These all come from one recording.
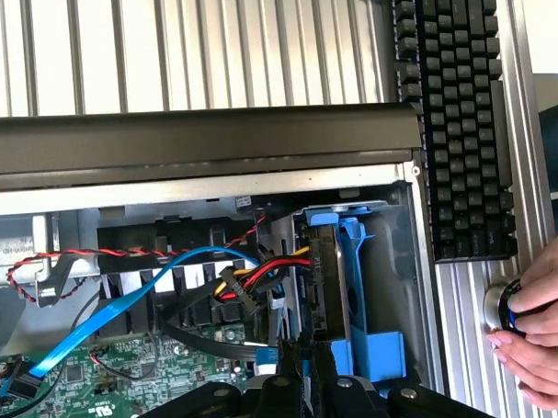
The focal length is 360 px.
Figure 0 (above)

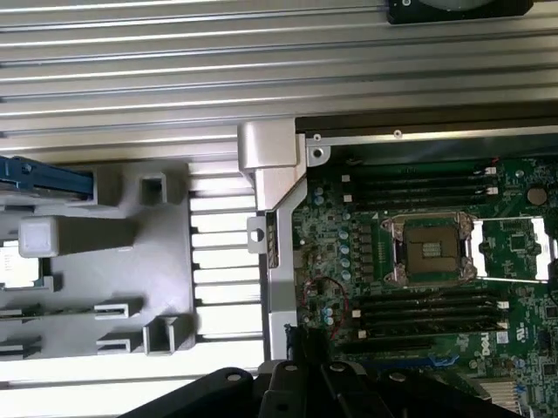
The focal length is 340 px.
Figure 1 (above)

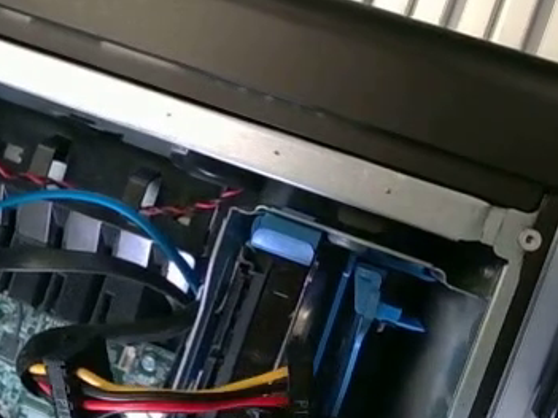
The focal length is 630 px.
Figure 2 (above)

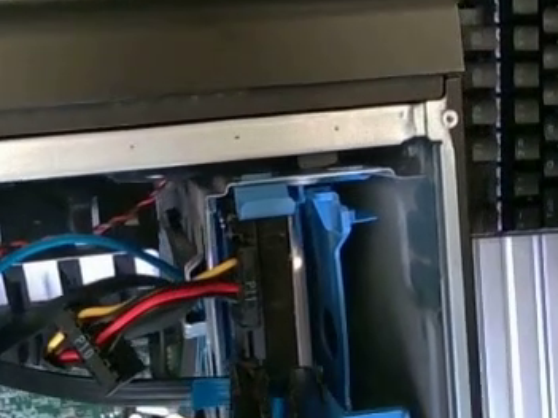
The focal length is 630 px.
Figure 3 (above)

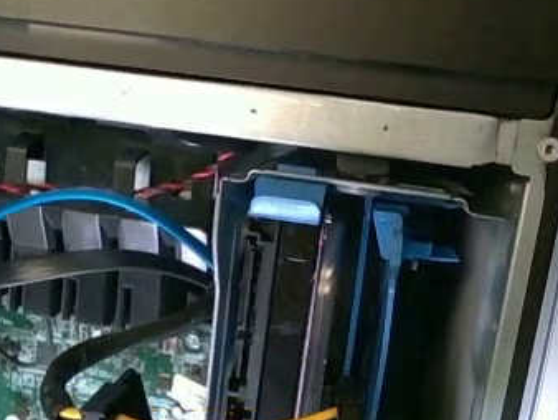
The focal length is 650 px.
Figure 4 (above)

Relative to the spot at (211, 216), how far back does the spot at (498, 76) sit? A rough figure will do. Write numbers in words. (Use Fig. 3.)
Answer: Fifteen centimetres.
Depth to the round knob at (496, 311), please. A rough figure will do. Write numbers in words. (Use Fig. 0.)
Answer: Thirty-eight centimetres.
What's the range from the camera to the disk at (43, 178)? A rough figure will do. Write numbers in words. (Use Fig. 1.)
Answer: Twenty-seven centimetres.
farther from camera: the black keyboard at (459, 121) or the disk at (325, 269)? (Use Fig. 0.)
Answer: The black keyboard.
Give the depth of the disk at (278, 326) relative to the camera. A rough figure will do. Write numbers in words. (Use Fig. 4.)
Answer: Sixteen centimetres.
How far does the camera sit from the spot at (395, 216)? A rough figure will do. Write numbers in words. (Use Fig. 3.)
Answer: Twenty-three centimetres.
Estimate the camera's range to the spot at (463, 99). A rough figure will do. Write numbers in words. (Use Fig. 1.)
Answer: Thirty-eight centimetres.
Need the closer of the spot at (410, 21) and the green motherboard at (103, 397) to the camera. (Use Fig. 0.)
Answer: The green motherboard at (103, 397).
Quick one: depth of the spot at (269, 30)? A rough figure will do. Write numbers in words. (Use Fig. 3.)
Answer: Seventeen centimetres.
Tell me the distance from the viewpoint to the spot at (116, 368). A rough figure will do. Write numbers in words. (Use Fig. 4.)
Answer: Thirty-one centimetres.
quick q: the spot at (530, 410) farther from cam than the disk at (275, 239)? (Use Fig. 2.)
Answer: Yes.
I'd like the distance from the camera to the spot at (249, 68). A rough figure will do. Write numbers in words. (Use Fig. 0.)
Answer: Thirty-seven centimetres.
